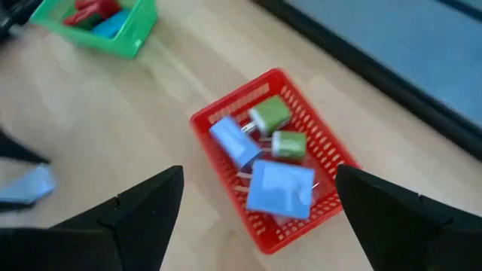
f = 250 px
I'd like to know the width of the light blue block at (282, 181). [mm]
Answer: 55mm
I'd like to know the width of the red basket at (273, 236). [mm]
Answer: 113mm
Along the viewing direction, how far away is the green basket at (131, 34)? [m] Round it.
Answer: 0.34m
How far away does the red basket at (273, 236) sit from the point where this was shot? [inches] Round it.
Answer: 9in
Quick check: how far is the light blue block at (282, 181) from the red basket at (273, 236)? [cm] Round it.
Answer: 6cm
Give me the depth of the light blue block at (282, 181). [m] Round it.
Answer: 0.22m
